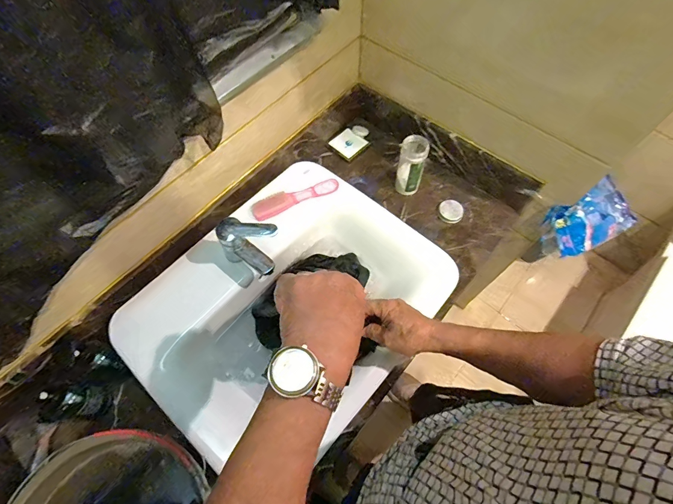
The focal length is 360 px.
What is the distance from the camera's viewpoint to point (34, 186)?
0.451m

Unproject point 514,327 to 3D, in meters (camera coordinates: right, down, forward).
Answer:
(0.728, 0.308, 1.455)

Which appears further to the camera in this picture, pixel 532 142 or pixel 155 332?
pixel 532 142

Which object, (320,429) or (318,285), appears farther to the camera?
(318,285)

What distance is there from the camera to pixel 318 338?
317 mm

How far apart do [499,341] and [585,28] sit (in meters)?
0.548

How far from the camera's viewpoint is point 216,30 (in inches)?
20.49

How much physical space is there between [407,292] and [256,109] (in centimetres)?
52.8

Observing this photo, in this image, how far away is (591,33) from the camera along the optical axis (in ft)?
1.977

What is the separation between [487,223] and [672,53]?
416mm

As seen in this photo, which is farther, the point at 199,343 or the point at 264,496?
the point at 199,343

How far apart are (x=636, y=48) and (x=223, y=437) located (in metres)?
0.953

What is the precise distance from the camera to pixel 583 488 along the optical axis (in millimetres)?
223

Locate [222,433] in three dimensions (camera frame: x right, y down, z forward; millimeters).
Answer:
(-196, 313, 613)

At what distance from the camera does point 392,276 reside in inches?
30.30

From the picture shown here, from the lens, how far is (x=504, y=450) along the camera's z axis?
1.014 ft

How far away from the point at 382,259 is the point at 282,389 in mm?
524

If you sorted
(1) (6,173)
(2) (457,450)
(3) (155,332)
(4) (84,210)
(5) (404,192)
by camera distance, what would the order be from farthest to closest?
1. (5) (404,192)
2. (3) (155,332)
3. (4) (84,210)
4. (1) (6,173)
5. (2) (457,450)

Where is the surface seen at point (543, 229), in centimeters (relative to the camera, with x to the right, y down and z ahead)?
(51.0, -5.6, 87.7)

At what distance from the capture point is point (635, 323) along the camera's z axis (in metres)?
1.326

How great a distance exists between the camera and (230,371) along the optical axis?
69.0cm

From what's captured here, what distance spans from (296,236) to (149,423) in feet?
1.645

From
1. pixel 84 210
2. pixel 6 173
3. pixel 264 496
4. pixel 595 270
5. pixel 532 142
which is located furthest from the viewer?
pixel 595 270
